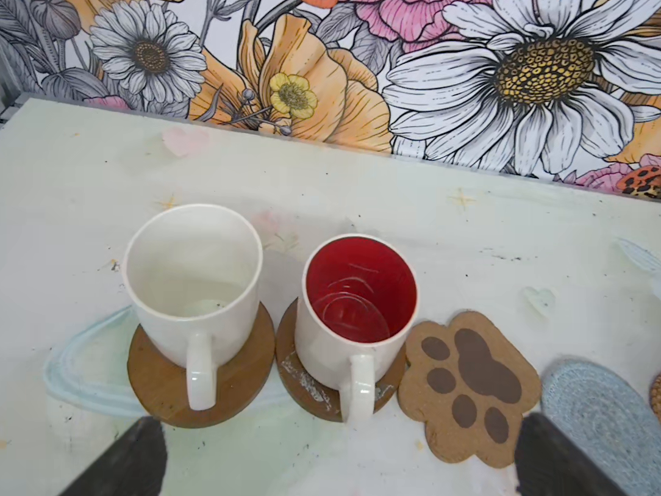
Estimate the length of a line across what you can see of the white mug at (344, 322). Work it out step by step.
Real size ≈ 7.3 cm
Endpoints: (297, 302), (400, 347)
Apparent size = √((400 - 297)² + (347 - 302)²) = 112 px
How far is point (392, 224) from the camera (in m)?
0.452
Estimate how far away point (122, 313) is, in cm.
34.1
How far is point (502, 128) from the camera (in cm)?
52.0
